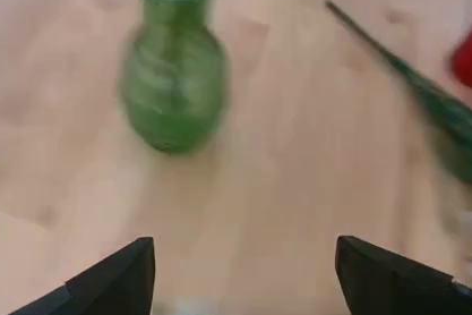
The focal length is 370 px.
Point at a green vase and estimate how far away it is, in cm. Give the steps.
Pixel: (173, 79)
Edges: (122, 70), (225, 70)
Size in pixels = 225 − 122 = 103 px
Actual size ≈ 6.4 cm
Depth = focal length × actual size / size in pixels = 370 × 6.4 / 103 = 23.0 cm
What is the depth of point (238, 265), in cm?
25.0
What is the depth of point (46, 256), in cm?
24.0
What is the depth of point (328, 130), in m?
0.30
